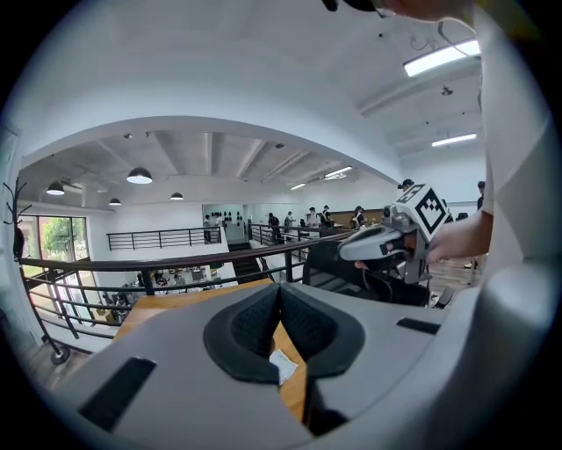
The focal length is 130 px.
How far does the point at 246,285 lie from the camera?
0.930 meters

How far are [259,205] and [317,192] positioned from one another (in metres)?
2.740

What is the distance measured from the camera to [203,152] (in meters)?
3.566

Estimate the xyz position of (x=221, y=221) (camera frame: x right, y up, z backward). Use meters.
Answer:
(-2.538, 0.000, -5.635)

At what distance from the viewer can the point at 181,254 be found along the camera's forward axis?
4420 millimetres

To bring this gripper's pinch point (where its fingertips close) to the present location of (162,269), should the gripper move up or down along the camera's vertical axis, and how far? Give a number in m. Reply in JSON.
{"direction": "down", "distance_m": 0.309}

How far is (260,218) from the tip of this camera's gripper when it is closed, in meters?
5.837

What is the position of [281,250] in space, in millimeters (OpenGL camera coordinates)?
(27, -275, -1231)

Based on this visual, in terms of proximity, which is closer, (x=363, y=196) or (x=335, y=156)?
(x=335, y=156)

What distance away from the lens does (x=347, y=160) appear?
1.871m

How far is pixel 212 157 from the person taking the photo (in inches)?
157.55

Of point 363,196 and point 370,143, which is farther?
point 363,196

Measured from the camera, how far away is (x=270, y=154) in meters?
4.138

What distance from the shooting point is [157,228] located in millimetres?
4097

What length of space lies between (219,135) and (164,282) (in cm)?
506.4

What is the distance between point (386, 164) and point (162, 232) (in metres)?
7.579

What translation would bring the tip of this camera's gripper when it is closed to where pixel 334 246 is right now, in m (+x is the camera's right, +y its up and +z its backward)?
(0.263, -0.071, -0.501)

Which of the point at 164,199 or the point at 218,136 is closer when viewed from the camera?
the point at 218,136

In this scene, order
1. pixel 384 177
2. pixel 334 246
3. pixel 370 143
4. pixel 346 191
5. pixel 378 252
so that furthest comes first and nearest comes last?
1. pixel 346 191
2. pixel 384 177
3. pixel 370 143
4. pixel 334 246
5. pixel 378 252

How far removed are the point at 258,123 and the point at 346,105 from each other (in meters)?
2.127

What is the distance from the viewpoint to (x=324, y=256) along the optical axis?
0.645 m

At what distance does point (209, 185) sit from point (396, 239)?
19.861 ft

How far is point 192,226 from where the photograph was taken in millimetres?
4885

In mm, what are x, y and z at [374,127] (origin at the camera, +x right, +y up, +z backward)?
(2304, 2241, -2360)

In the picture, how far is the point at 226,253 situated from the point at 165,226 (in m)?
5.176

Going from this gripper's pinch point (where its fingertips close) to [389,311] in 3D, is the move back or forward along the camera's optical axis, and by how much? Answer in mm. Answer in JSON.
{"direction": "back", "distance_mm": 61}

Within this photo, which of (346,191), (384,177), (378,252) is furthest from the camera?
(346,191)
